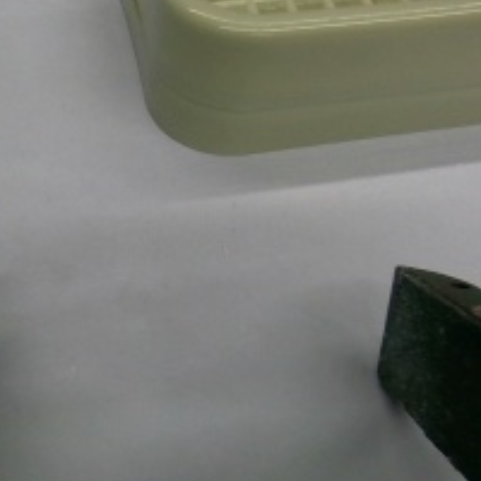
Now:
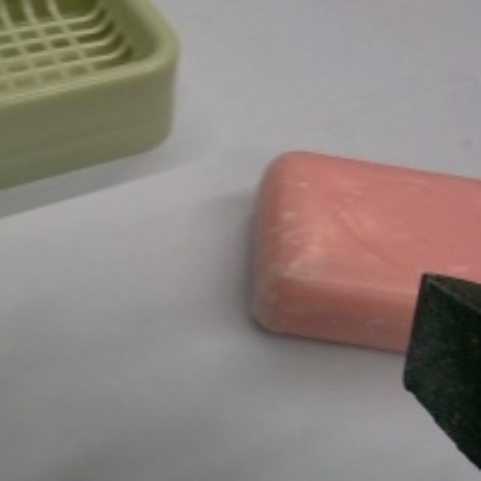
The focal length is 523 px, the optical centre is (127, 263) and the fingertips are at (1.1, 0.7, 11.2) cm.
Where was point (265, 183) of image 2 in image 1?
out of view
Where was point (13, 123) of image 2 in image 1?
[436, 48]
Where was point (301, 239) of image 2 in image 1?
out of view
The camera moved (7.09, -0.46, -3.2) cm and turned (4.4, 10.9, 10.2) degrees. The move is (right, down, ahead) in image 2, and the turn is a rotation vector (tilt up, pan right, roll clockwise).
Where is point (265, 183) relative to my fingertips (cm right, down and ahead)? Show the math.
In image 1: out of view, so can't triangulate
Depth by eye ≈ 15.2 cm
Right of the camera = (x - centre x) * depth / focal length = (265 - 127) * 15.2 / 523 = 4.0 cm
Down from the camera = (y - centre y) * depth / focal length = (183 - 263) * 15.2 / 523 = -2.3 cm
From the fingertips = (right, down, depth) - fingertips = (4.0, -2.3, 15.2) - (1.1, 0.7, 11.2) = (2.9, -3.0, 4.0) cm
Between the fingers? no
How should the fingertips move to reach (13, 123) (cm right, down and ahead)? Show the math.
In image 1: (436, 48)
Lens distortion: small
Without the rotation = (436, 48) rotated by (-4.4, -10.9, -10.2) degrees = (274, 71)
Parallax in x = 274 - 13 = 261 px
Pixels from centre = 274 - 127 = 147 px
Depth = (focal length * move right - pixels from centre * move ahead) / parallax = (523 * 7.09 - 147 * (-3.2)) / 261 = (3708.07 - (-470.4)) / 261 = 4178.47 / 261 = 16.0 cm
Right of the camera = (x - centre x) * depth / focal length = (13 - 127) * 16.0 / 523 = -3.5 cm
Down from the camera = (y - centre y) * depth / focal length = (123 - 263) * 16.0 / 523 = -4.3 cm
From the fingertips = (right, down, depth) - fingertips = (-3.5, -4.3, 16.0) - (1.1, 0.7, 11.2) = (-4.6, -5.0, 4.8) cm
Between the fingers? no
